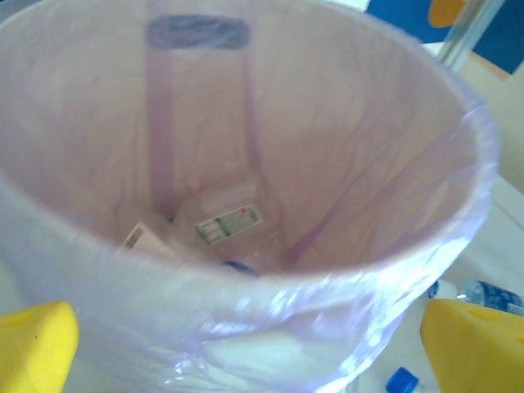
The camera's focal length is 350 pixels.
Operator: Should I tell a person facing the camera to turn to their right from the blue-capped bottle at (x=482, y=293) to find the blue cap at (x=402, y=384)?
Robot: yes
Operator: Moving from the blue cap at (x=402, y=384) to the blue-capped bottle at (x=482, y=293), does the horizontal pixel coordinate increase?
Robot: yes
